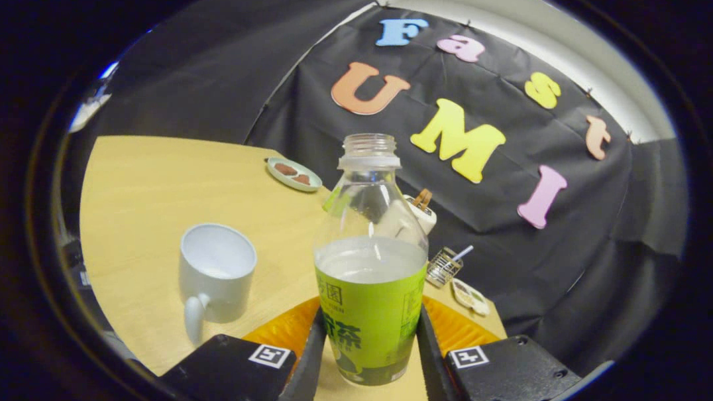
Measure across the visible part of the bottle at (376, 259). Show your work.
True size ≈ 5.8 cm
Edge pixels: (314, 256), (427, 262)
Apparent size = √((427 − 314)² + (262 − 256)²) = 113 px
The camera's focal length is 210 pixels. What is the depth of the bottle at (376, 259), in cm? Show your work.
Distance = focal length × true size ÷ apparent size = 210 × 5.8 ÷ 113 = 10.8 cm
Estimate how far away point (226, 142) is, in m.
0.83
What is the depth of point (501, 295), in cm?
73.9
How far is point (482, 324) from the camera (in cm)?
45.2
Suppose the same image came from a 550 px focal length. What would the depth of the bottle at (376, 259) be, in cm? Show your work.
Distance = focal length × true size ÷ apparent size = 550 × 5.8 ÷ 113 = 28.2 cm
